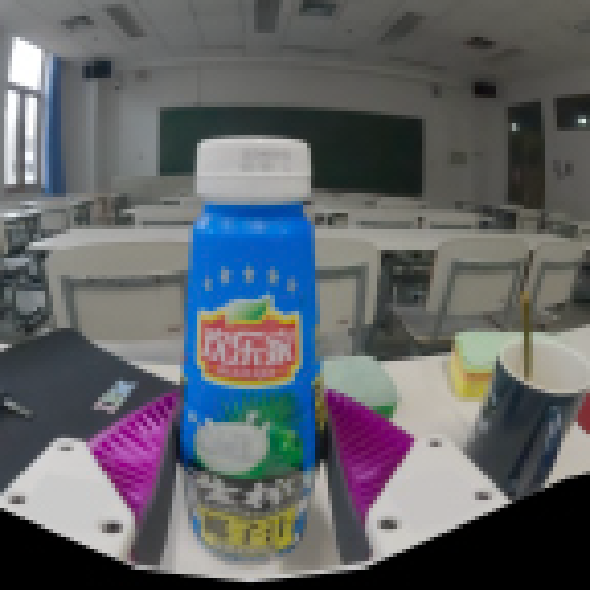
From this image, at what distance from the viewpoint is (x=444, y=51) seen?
439.1 centimetres

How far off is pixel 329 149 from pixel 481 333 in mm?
6258

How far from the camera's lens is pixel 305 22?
12.207 ft

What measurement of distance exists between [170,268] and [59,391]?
57.7 cm

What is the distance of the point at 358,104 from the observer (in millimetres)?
5875

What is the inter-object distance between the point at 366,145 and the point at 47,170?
5509mm

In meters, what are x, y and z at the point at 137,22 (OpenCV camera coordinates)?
(-1.875, -3.367, 3.166)

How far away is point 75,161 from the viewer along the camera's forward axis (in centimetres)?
476.3

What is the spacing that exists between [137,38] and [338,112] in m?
3.681

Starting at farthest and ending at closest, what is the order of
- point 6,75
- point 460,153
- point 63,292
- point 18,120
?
point 460,153 → point 18,120 → point 6,75 → point 63,292

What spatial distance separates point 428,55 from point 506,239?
539.3 cm

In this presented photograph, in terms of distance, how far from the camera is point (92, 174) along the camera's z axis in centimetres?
489.6

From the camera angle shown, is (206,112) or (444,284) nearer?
(444,284)

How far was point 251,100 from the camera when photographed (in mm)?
5514

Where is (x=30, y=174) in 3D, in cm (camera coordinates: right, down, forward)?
(-382.1, -169.1, 395.8)

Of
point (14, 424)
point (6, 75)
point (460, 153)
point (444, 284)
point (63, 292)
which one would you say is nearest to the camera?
point (14, 424)

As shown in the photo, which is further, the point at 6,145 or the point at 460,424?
the point at 6,145

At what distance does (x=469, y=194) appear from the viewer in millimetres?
6922

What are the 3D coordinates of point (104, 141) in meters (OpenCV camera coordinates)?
(-3.255, -2.621, 5.152)

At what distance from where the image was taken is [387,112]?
6.016 m

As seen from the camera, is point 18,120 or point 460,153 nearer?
point 18,120

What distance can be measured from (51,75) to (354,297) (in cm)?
563.0

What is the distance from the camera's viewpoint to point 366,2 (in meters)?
3.051
